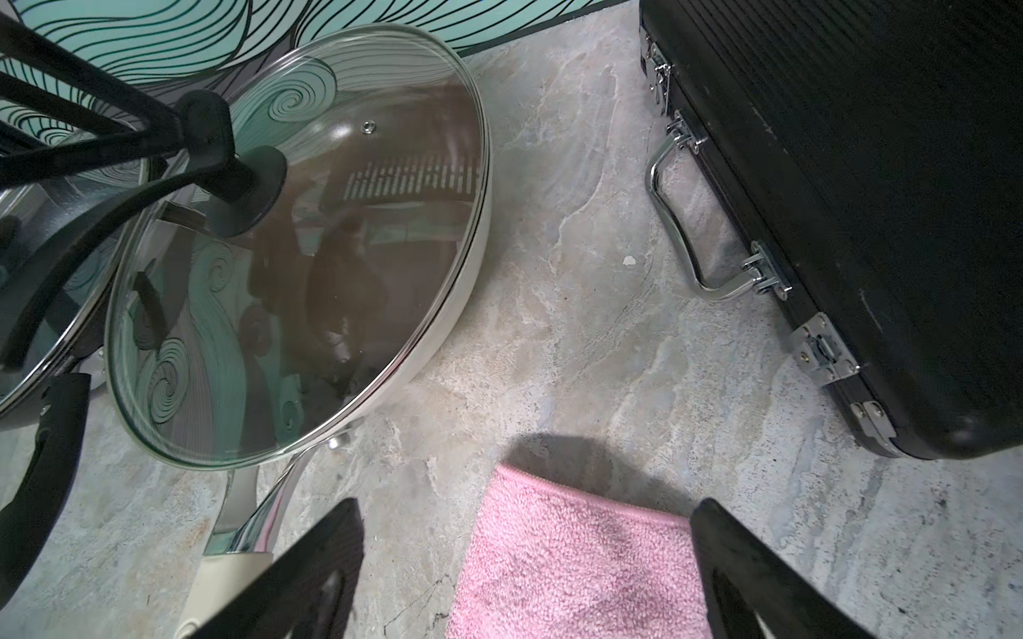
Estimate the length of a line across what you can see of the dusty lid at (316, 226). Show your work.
Actual size ≈ 29.0 cm
Edges: (156, 453), (445, 46)
Size in pixels = √((445 - 156)² + (453 - 46)²) = 499 px
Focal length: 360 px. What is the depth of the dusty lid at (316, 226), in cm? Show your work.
Distance = focal length × actual size / size in pixels = 360 × 29.0 / 499 = 20.9 cm
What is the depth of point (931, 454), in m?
0.139
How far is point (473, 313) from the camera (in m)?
0.279
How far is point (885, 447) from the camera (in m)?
0.160
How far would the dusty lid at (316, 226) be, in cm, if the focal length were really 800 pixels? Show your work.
Distance = focal length × actual size / size in pixels = 800 × 29.0 / 499 = 46.5 cm
